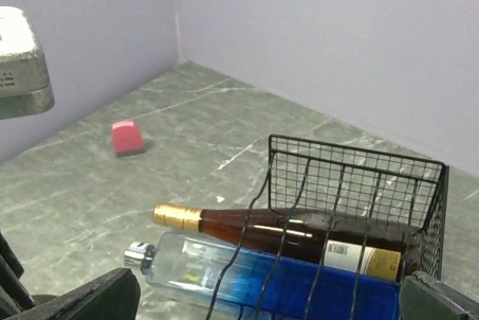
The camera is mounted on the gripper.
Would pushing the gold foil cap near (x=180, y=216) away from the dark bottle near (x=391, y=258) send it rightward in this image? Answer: no
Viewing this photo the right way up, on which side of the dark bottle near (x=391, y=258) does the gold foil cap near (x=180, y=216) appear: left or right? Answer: left
